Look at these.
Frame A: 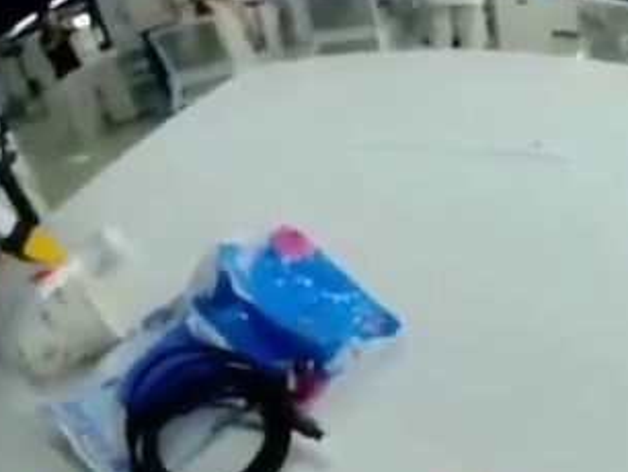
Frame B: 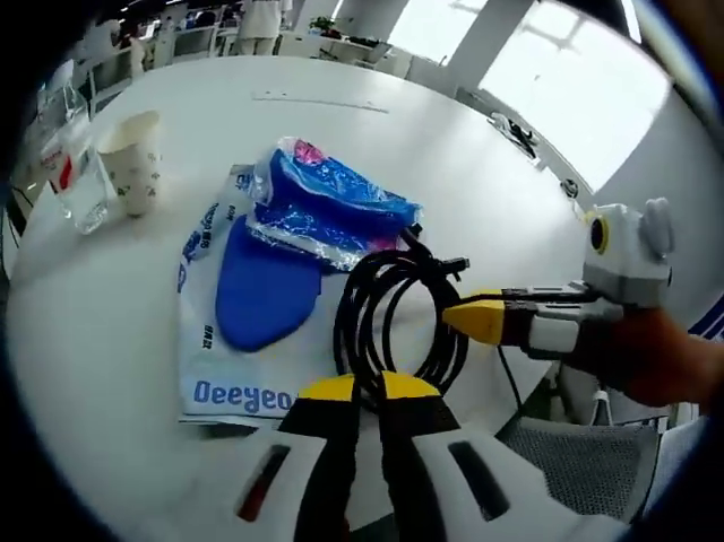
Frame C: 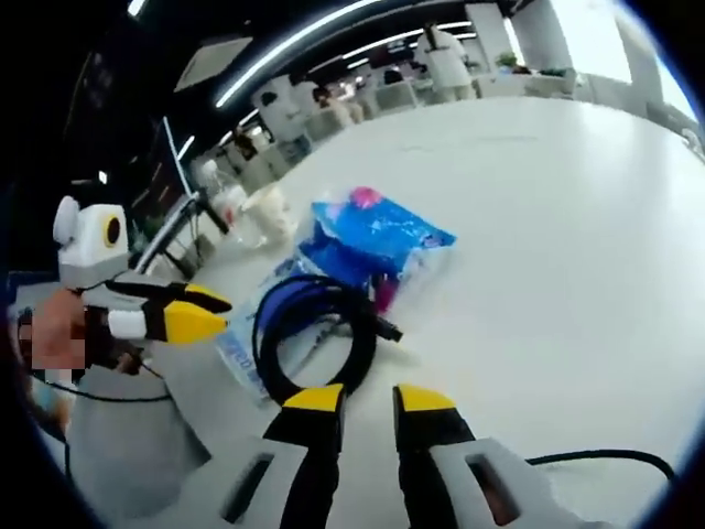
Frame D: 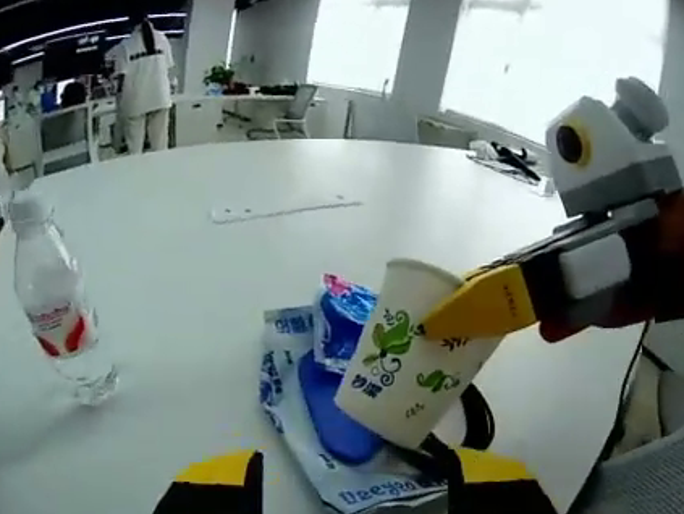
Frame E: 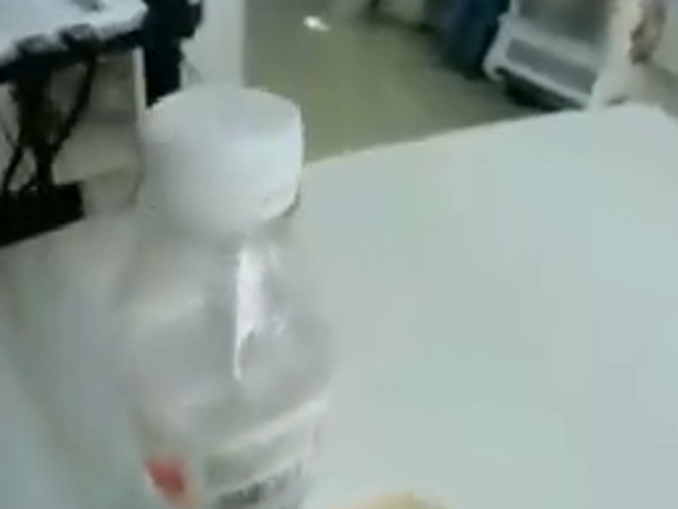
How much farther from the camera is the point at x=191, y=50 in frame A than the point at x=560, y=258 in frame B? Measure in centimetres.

178

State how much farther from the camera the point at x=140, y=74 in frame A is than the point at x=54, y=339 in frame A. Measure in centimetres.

307

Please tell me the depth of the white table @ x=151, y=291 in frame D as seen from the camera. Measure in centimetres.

35

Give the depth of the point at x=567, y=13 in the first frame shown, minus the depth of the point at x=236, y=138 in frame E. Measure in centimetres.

242

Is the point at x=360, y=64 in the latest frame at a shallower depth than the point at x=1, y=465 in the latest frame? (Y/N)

N

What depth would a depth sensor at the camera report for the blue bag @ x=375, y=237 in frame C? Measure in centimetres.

20

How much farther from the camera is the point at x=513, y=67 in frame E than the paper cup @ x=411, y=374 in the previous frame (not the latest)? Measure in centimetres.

185

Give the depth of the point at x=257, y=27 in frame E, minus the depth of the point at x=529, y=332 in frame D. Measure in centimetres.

284

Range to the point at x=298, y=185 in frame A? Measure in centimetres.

51

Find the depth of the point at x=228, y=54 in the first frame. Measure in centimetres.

219

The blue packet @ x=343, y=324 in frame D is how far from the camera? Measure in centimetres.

28

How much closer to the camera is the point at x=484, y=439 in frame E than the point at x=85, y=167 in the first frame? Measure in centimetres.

278

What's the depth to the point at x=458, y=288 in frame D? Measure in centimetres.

15

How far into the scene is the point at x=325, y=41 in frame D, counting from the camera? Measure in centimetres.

392

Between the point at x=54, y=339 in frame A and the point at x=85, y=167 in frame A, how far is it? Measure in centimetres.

323

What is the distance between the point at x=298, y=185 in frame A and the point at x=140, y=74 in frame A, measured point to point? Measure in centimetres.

348

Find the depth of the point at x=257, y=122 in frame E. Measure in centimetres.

10

